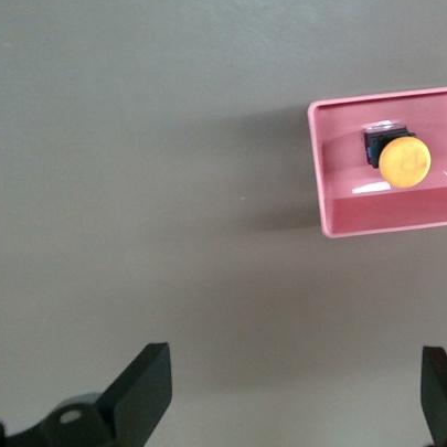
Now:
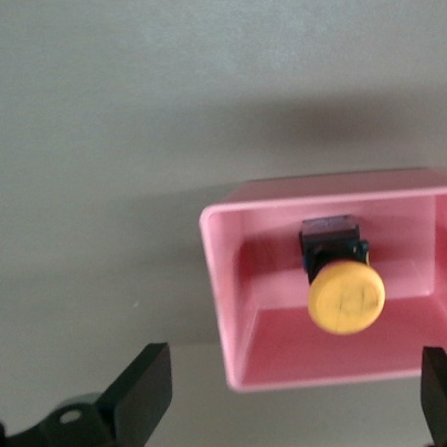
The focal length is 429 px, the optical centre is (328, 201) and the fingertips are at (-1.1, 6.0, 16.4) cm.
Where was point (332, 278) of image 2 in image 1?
[396, 146]
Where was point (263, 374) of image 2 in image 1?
[346, 227]
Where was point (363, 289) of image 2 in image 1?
[416, 154]
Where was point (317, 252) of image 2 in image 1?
[380, 139]
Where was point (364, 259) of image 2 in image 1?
[415, 137]
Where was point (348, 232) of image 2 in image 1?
[399, 129]
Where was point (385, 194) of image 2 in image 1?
[428, 90]
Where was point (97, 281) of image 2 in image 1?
[216, 182]
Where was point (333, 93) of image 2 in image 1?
[386, 32]
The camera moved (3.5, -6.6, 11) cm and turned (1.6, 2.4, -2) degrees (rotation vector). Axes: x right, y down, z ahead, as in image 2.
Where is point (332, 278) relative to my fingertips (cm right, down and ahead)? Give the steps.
Match in image 1: (396, 146)
Lens distortion: small
Corrected for the turn = (396, 146) rotated by (-1.6, -2.4, 2) degrees = (379, 160)
Parallax in y = 160 − 278 = -118 px
Pixels from centre = 160 − 201 = -41 px
Depth = (focal length × move down − pixels from centre × move ahead) ÷ parallax = (429 × (-6.6) − (-41) × 11) ÷ (-118) = (-2831.4 − (-451)) ÷ (-118) = -2380.4 ÷ (-118) = 20.2 cm
Right of the camera = (x − centre x) × depth ÷ focal length = (332 − 328) × 20.2 ÷ 429 = 0.2 cm
Down from the camera = (y − centre y) × depth ÷ focal length = (278 − 201) × 20.2 ÷ 429 = 3.6 cm
Offset = (right, down, depth) − fingertips = (0.2, 3.6, 20.2) − (-1.1, 6.0, 16.4) = (1.3, -2.4, 3.8) cm
Between the fingers? no
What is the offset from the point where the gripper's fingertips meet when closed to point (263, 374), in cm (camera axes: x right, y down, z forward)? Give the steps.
Match in image 1: (346, 227)
Lens distortion: small
Corrected for the turn = (346, 227) rotated by (-1.6, -2.4, 2) degrees = (327, 239)
Parallax in y = 239 − 374 = -135 px
Pixels from centre = 239 − 201 = 38 px
Depth = (focal length × move down − pixels from centre × move ahead) ÷ parallax = (429 × (-6.6) − 38 × 11) ÷ (-135) = (-2831.4 − 418) ÷ (-135) = -3249.4 ÷ (-135) = 24.1 cm
Right of the camera = (x − centre x) × depth ÷ focal length = (263 − 328) × 24.1 ÷ 429 = -3.7 cm
Down from the camera = (y − centre y) × depth ÷ focal length = (374 − 201) × 24.1 ÷ 429 = 9.7 cm
Offset = (right, down, depth) − fingertips = (-3.7, 9.7, 24.1) − (-1.1, 6.0, 16.4) = (-2.6, 3.7, 7.7) cm
Between the fingers? no
